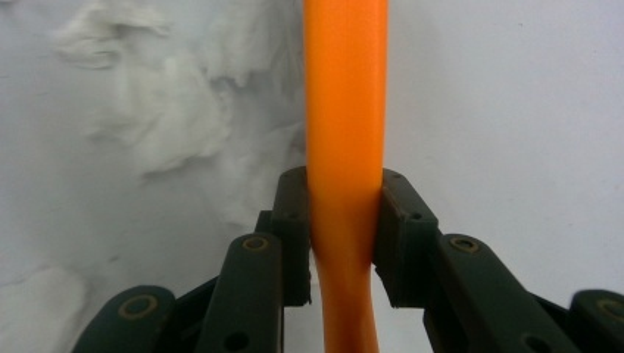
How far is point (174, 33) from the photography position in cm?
14.7

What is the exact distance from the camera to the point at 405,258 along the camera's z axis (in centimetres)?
7.7

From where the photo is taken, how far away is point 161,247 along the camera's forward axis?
0.478 feet

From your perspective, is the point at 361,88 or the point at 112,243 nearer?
the point at 361,88

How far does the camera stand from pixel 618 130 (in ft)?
0.624

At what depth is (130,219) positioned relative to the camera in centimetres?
14.4

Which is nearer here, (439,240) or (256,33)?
(439,240)

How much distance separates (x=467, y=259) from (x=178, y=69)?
0.431ft

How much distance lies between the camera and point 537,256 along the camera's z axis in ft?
0.588

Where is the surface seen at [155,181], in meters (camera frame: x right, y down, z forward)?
(-0.071, 0.003, 0.146)

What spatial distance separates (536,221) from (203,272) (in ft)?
0.594

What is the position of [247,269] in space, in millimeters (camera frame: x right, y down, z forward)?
(-13, 19, 63)

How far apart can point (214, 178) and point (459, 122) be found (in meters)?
0.131

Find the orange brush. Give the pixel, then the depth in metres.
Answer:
[343, 111], 0.084 metres

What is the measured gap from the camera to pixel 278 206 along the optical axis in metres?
0.082

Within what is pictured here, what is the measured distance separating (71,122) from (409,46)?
167 mm

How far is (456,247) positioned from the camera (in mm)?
70

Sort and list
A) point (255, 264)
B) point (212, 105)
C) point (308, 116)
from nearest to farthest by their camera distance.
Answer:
point (255, 264) → point (308, 116) → point (212, 105)
